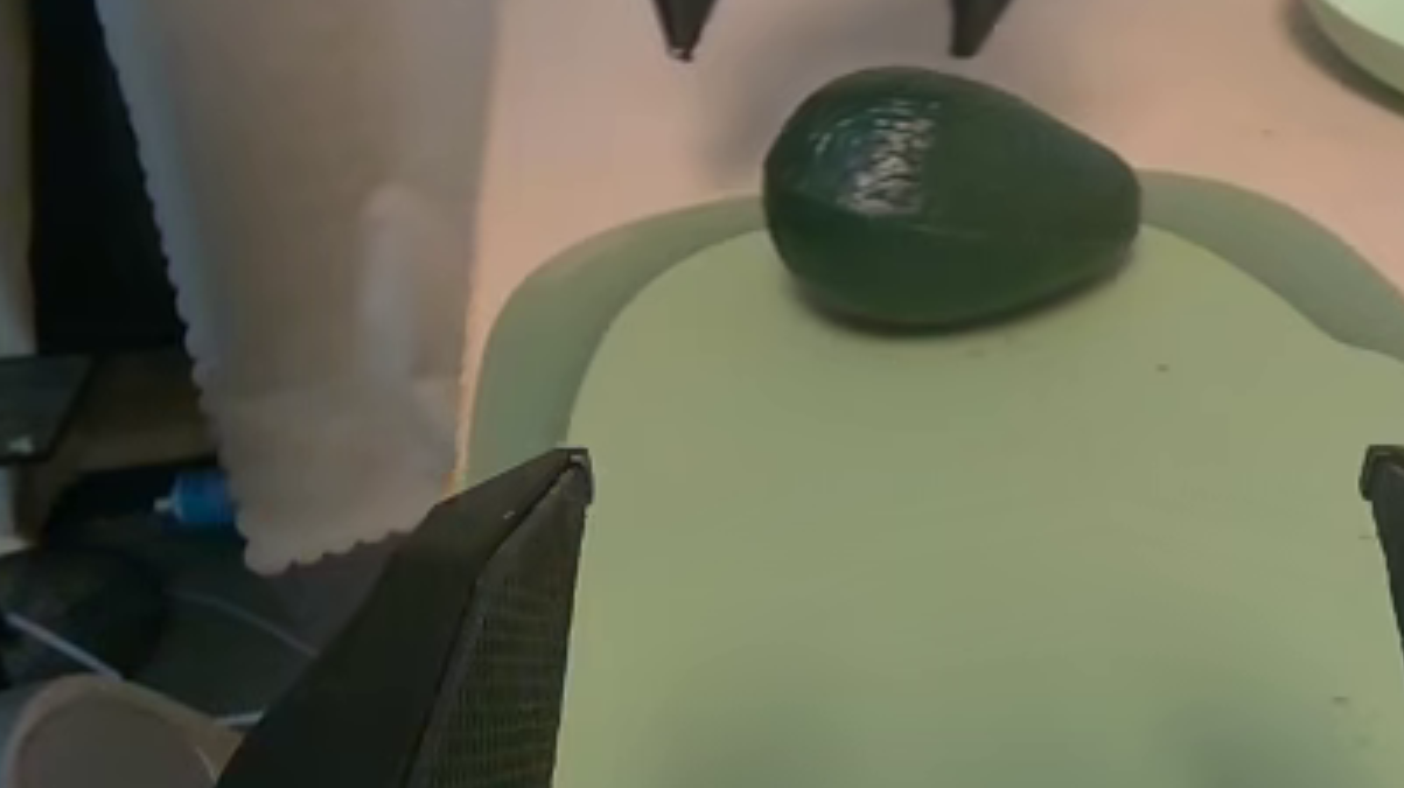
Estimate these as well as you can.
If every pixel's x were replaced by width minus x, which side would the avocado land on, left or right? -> left
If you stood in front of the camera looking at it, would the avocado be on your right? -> no
